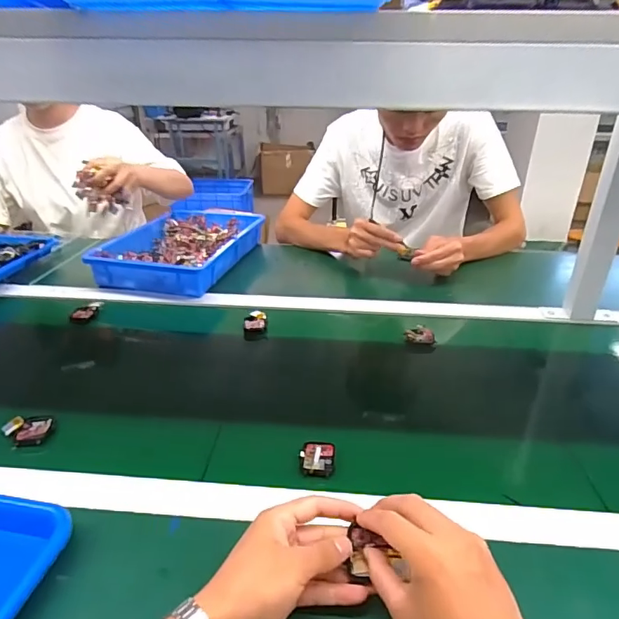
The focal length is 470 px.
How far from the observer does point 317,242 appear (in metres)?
1.025

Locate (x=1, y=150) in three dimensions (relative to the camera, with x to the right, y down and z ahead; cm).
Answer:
(-75.1, -38.8, 115.6)

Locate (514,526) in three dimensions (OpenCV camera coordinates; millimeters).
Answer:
(199, 210, 459)

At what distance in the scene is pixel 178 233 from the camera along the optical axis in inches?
39.90

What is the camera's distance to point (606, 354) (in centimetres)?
78.0

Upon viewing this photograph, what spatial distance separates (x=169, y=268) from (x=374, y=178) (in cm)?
52.3

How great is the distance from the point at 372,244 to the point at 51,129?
0.834 meters

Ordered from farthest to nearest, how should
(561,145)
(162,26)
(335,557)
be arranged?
(561,145) > (335,557) > (162,26)

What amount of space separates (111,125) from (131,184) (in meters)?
0.300

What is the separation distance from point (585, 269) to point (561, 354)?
171mm

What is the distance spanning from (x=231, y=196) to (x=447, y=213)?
1940 millimetres

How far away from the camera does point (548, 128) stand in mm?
2305

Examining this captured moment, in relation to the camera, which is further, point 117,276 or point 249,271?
point 249,271

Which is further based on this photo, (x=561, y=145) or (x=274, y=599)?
(x=561, y=145)

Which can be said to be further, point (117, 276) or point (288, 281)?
point (288, 281)

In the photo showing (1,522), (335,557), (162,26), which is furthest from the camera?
(1,522)

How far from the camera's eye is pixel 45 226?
1197 millimetres

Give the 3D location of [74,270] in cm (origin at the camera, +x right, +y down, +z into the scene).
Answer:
(-49.7, -8.2, 100.1)

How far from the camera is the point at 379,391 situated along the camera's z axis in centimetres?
116.1

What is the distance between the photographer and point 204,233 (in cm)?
106.4

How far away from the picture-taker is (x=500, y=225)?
41.64 inches

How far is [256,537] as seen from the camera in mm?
352

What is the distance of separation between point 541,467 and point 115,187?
0.975 m
